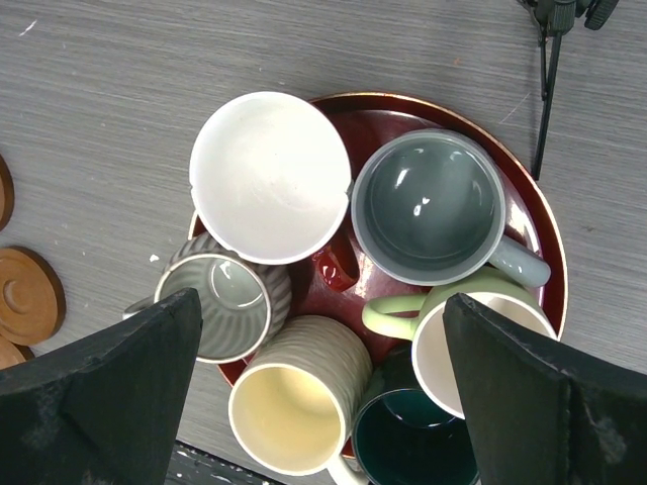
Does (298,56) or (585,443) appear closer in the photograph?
(585,443)

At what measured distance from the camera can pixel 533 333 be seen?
0.338ft

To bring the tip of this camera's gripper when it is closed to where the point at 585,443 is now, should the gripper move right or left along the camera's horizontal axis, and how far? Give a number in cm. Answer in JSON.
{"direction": "right", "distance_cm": 4.2}

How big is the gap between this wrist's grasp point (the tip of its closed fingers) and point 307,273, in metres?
0.228

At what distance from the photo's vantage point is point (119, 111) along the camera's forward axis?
0.400m

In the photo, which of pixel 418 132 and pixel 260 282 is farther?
pixel 260 282

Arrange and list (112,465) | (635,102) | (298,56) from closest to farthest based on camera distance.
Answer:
1. (112,465)
2. (635,102)
3. (298,56)

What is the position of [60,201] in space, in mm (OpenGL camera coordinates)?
(-263, 41, -439)

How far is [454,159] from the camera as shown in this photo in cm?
31.9

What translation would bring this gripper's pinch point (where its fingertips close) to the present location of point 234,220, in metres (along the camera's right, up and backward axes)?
(-0.061, 0.035, -0.156)

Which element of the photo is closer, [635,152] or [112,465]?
[112,465]

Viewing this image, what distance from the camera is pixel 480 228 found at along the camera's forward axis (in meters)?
0.273

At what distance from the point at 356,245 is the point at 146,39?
253 mm

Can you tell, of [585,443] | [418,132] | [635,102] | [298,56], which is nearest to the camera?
[585,443]

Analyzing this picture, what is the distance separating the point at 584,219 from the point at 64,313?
500mm

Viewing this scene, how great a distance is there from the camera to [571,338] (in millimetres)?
332

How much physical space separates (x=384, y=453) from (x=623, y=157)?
0.898 ft

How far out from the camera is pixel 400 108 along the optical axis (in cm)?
31.9

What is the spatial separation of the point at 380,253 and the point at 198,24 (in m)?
0.249

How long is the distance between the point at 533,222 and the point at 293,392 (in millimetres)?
231

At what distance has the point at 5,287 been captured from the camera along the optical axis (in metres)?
0.474

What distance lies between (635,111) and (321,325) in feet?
0.897

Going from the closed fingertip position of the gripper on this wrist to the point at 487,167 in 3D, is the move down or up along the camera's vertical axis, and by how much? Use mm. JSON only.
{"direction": "up", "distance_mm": 62}

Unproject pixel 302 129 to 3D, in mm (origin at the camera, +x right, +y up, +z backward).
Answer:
(-13, 73, -285)

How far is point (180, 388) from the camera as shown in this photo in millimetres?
128

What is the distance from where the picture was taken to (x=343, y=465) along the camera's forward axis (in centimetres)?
32.2

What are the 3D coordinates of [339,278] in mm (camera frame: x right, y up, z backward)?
(11, -24, -294)
